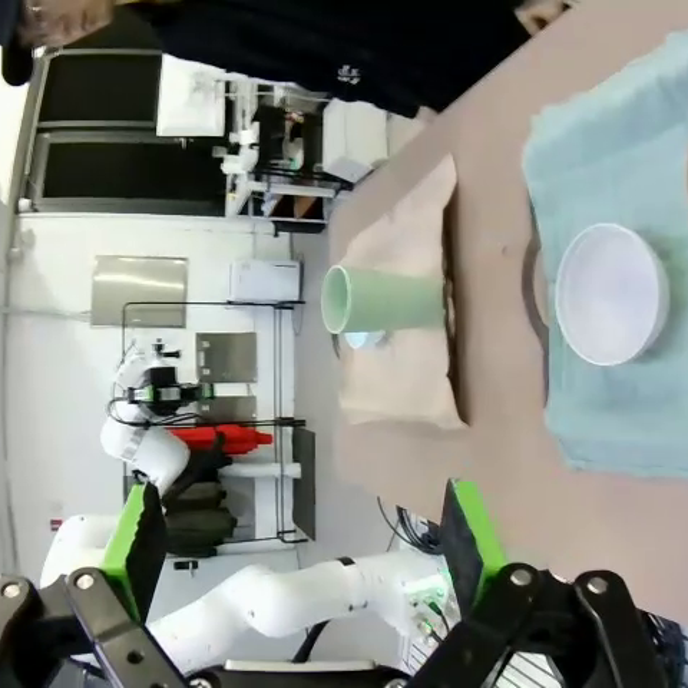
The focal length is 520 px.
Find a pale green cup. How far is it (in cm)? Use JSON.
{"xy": [360, 300], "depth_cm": 65.5}
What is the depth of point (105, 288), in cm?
412.9
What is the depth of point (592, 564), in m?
0.418
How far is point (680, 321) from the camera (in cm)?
33.2
